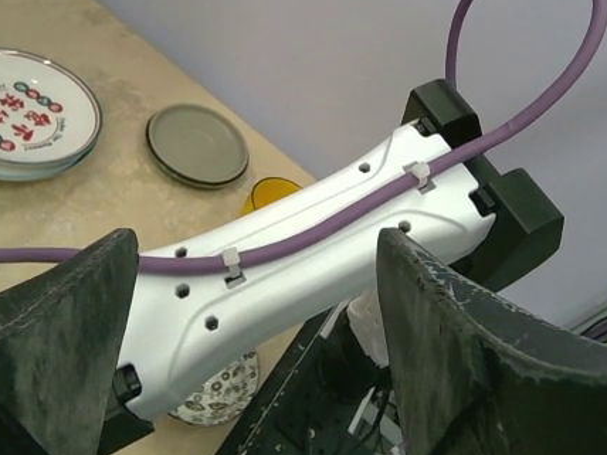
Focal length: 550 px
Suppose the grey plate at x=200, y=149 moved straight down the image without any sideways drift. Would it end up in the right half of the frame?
no
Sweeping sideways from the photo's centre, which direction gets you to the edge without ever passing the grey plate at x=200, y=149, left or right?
right
